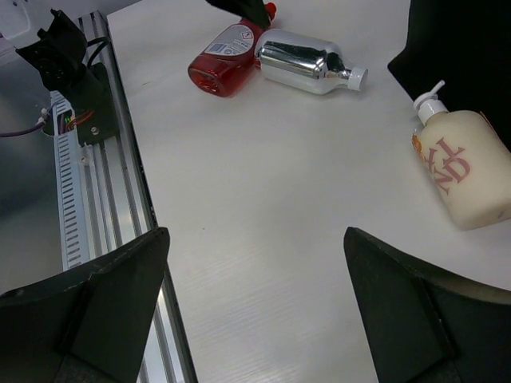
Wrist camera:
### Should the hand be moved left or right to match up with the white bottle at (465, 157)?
Right.

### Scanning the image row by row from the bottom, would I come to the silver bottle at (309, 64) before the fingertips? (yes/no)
No.

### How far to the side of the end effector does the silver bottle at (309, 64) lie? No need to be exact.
8 cm right.

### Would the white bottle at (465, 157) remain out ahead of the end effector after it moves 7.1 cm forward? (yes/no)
Yes.

